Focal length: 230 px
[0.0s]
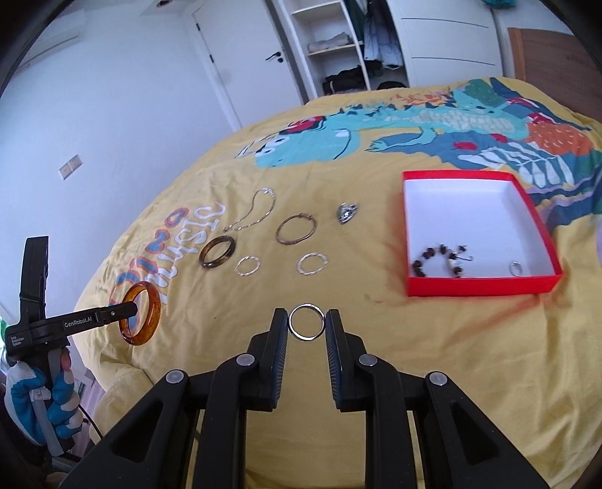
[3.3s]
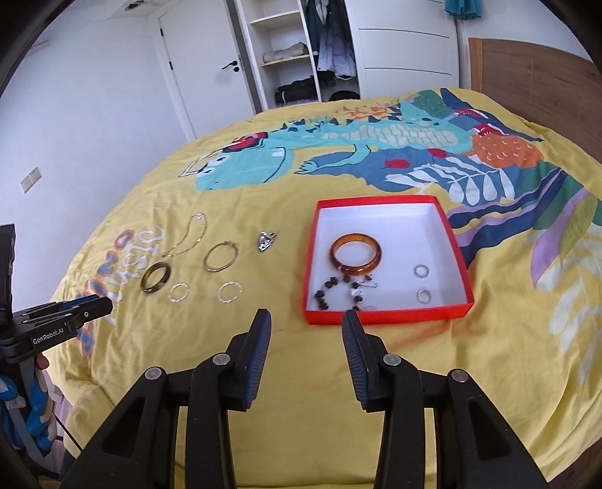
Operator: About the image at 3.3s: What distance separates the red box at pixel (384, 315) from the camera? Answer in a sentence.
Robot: The depth is 242 millimeters.
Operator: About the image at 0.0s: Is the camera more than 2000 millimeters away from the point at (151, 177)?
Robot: nope
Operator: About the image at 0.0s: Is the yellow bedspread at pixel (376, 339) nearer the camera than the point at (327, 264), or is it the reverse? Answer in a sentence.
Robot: That would be the yellow bedspread at pixel (376, 339).
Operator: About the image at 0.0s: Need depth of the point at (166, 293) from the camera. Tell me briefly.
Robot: Depth: 355 millimeters.
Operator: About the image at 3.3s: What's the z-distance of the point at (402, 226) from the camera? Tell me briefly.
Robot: 357 millimeters, roughly.
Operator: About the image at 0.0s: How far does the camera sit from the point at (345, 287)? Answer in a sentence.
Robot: I'd say 270 millimeters.
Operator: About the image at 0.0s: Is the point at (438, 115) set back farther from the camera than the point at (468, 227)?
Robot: yep
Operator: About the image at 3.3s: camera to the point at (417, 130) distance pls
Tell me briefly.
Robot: 627 millimeters or so.
